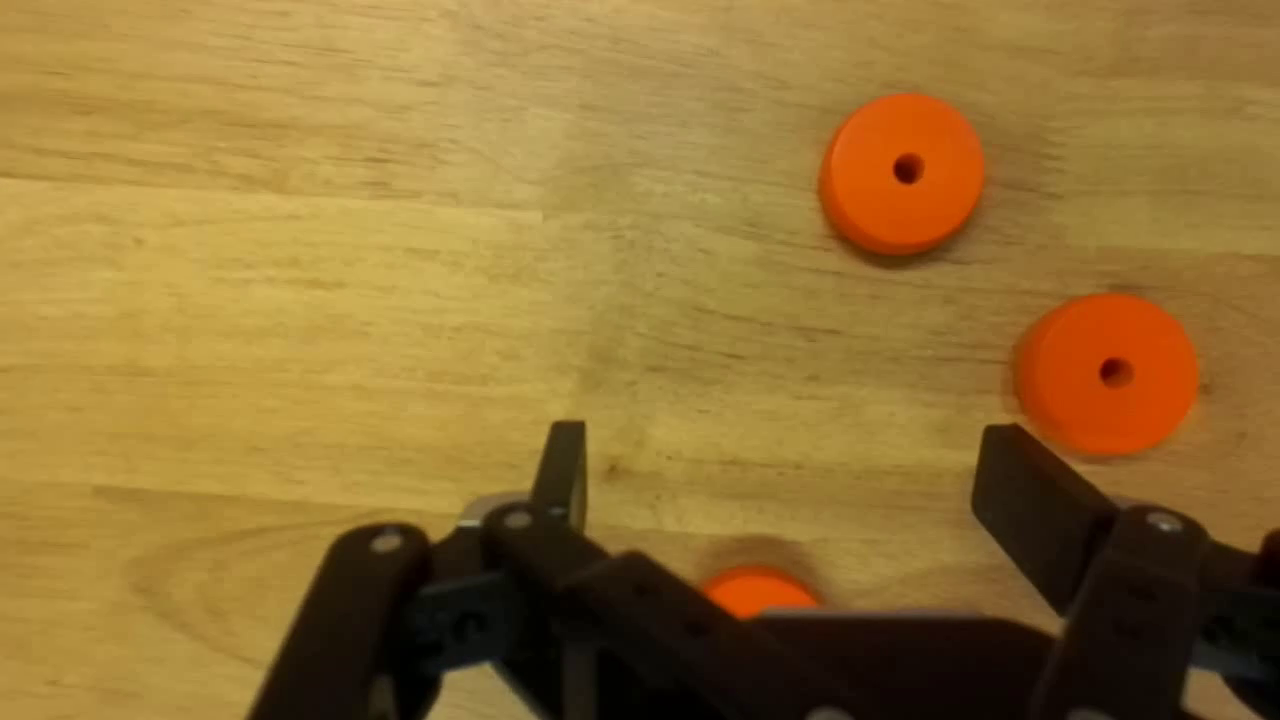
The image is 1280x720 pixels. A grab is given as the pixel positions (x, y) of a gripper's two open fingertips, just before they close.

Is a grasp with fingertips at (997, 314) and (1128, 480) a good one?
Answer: Yes

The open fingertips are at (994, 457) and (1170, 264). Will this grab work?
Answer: Yes

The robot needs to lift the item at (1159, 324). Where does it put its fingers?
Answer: [[1092, 248], [1098, 497]]

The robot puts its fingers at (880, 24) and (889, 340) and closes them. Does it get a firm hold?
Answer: Yes

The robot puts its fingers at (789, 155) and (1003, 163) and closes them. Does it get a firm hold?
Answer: Yes

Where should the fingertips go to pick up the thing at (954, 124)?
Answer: [[811, 91], [980, 274]]

